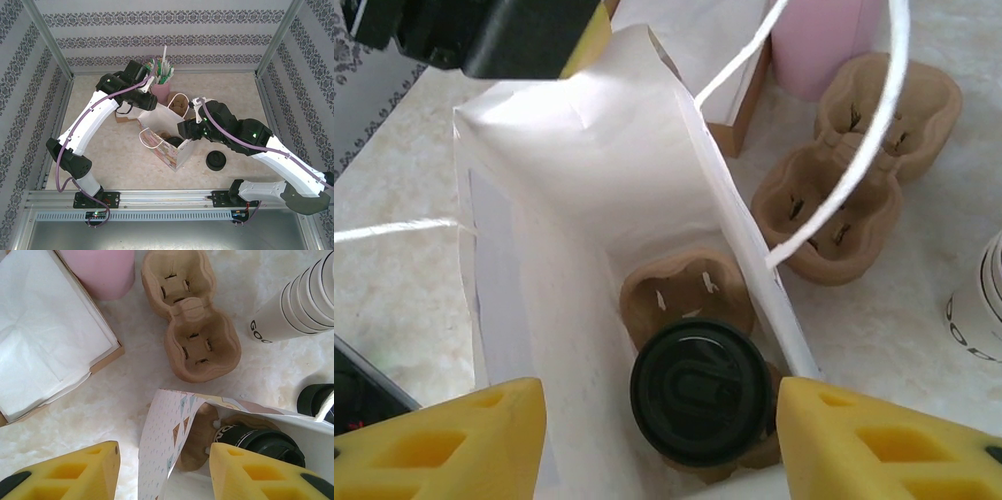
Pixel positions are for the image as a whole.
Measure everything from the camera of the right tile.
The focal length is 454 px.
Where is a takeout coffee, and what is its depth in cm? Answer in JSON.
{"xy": [701, 390], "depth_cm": 27.1}
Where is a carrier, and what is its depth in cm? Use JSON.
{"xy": [681, 295], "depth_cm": 38.5}
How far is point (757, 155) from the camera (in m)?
0.48
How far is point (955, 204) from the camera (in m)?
0.41
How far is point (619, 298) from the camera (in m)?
0.39
